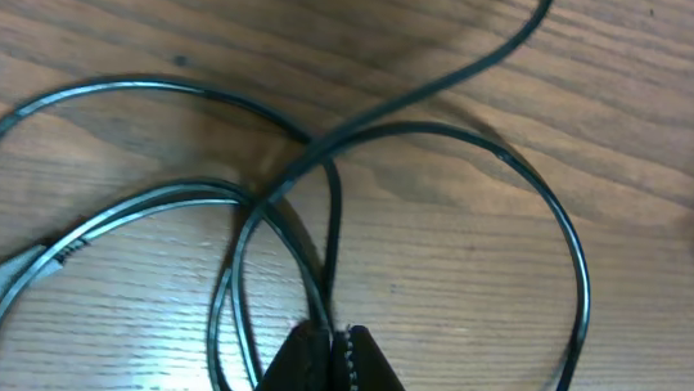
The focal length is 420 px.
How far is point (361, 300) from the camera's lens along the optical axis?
0.168 m

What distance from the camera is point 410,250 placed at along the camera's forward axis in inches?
6.80

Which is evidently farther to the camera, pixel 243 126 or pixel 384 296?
pixel 384 296

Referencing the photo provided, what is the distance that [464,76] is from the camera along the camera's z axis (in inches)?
6.83

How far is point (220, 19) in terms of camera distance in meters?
0.146

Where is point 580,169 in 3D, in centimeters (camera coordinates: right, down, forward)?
(10.6, -1.2, 19.3)

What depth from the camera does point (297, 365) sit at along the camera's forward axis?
2.84 inches

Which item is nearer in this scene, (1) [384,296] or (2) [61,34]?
(2) [61,34]

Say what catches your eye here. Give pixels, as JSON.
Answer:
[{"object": "black cable", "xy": [578, 266]}]

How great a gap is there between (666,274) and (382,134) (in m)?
0.165

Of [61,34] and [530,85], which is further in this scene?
[530,85]

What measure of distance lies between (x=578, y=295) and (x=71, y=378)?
8.42 inches

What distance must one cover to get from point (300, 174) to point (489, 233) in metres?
0.086

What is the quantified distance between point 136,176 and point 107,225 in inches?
0.76

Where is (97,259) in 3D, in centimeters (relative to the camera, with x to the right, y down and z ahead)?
(-8.7, 2.2, 14.1)

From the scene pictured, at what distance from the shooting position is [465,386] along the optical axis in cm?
18.5

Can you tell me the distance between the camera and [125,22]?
138 mm

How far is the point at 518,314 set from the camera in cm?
18.9
